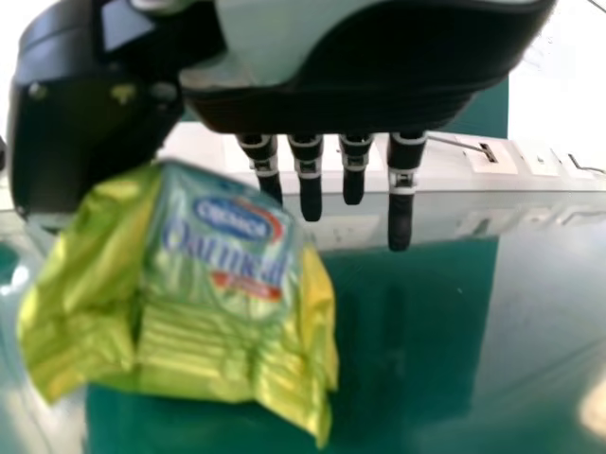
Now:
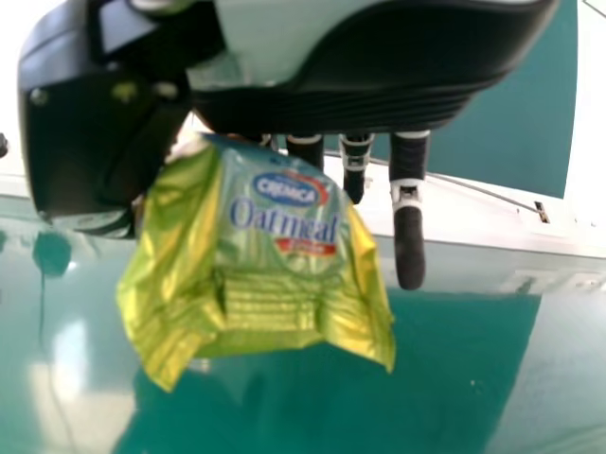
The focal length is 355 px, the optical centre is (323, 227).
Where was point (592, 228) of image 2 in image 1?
[539, 163]
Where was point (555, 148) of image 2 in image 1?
[494, 91]
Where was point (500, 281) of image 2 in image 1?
[455, 225]
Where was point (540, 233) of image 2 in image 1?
[489, 172]
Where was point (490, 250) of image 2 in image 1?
[442, 194]
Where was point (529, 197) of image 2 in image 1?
[475, 139]
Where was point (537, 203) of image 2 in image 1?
[482, 145]
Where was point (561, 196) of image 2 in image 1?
[505, 137]
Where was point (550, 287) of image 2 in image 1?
[506, 225]
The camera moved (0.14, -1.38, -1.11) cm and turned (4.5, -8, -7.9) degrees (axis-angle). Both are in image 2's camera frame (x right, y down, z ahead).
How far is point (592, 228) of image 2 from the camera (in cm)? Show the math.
Same point in image 1: (539, 163)
Lens distortion: too large to triangulate
Depth ~ 55.1 cm
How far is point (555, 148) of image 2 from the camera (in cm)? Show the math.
Same point in image 1: (494, 91)
Lens distortion: too large to triangulate
Depth ~ 61.2 cm
